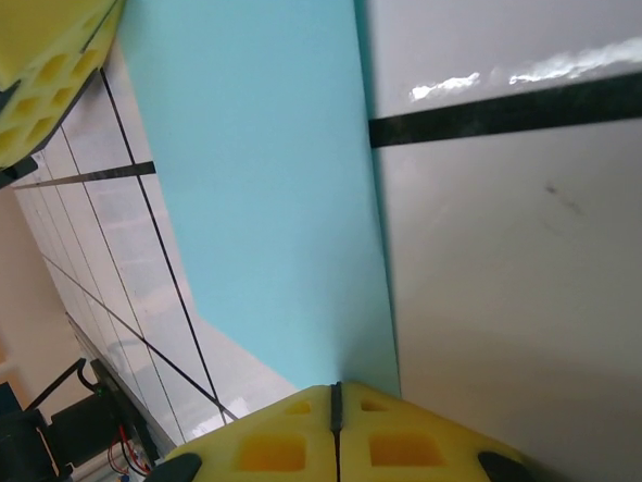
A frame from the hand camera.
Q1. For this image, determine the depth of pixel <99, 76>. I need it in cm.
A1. 14.7 centimetres.

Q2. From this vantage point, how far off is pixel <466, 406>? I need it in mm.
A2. 67 millimetres.

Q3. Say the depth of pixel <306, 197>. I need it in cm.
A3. 8.0 centimetres.

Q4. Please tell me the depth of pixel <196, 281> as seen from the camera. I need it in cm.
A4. 14.5 centimetres.

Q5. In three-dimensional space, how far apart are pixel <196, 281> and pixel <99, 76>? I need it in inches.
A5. 3.0 inches.

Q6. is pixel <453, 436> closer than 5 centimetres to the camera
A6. No.

